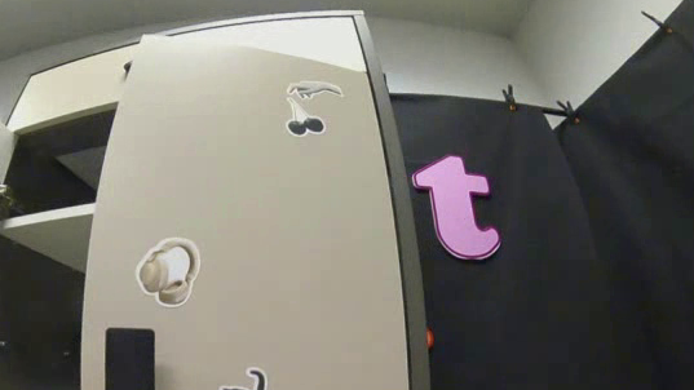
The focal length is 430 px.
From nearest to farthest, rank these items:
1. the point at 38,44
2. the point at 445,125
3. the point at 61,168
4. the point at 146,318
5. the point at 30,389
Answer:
the point at 146,318, the point at 30,389, the point at 61,168, the point at 445,125, the point at 38,44

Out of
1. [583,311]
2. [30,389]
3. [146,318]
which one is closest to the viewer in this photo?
[146,318]

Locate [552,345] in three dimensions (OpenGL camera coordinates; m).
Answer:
(0.462, -0.330, -0.765)

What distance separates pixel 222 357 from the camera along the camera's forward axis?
299 mm

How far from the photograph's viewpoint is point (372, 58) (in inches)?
21.48

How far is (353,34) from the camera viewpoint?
58.4cm

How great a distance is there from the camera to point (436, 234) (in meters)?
0.905

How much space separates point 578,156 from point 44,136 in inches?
48.89

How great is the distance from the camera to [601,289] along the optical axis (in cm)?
83.7

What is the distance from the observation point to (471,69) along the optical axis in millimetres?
1863

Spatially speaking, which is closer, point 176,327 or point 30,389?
point 176,327

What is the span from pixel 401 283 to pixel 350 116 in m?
0.223

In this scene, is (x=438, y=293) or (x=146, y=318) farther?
(x=438, y=293)

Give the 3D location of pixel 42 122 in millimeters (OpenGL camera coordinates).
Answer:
(-427, 157, -481)

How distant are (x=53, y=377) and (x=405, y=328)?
54.9 centimetres

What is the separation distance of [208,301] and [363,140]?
25.3 centimetres

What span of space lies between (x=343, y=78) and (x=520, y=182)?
66.9 cm

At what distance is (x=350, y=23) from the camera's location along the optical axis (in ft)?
1.984

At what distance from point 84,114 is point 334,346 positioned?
0.493 m

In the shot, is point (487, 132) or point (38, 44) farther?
point (38, 44)

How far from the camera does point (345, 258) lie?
1.214ft

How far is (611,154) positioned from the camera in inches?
37.31

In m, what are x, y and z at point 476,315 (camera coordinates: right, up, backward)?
(0.278, -0.269, -0.802)
